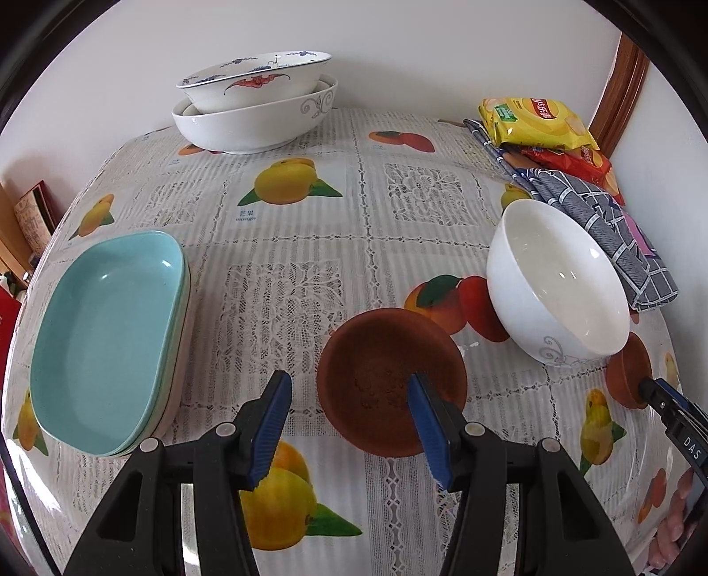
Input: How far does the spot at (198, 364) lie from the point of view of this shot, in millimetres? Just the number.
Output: 144
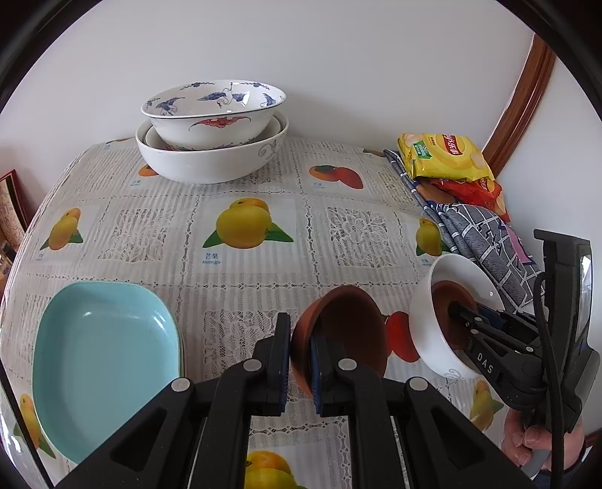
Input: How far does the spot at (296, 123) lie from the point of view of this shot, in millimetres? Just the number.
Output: 368
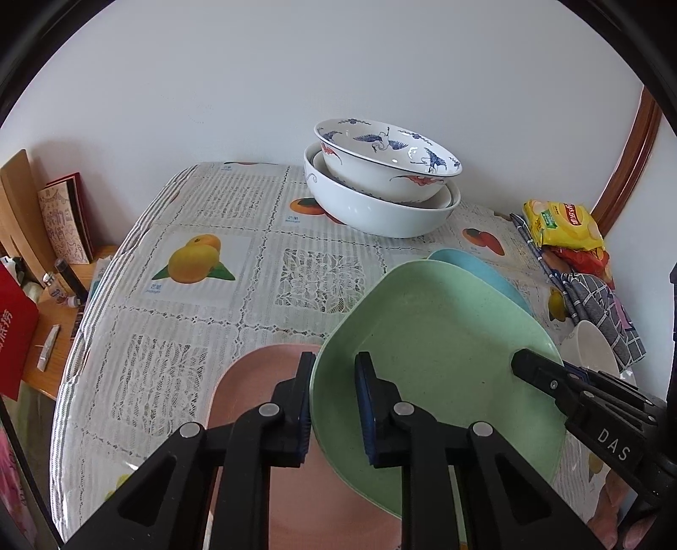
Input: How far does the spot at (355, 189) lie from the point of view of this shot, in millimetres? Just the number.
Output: 260
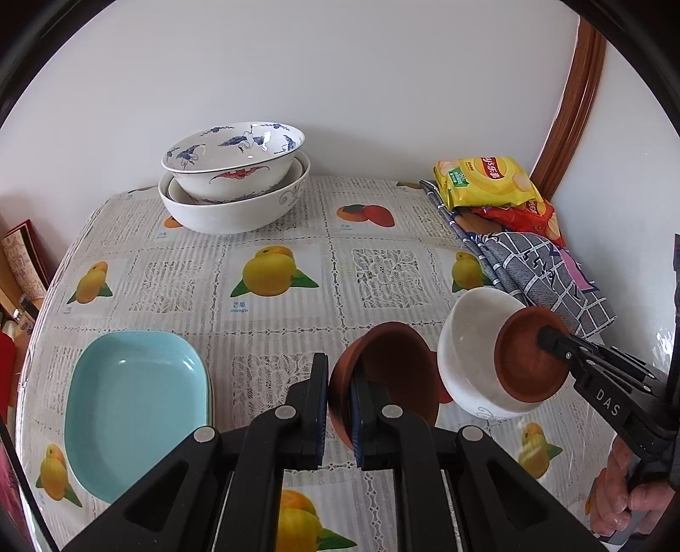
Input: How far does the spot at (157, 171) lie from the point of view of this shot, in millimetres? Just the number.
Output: 344
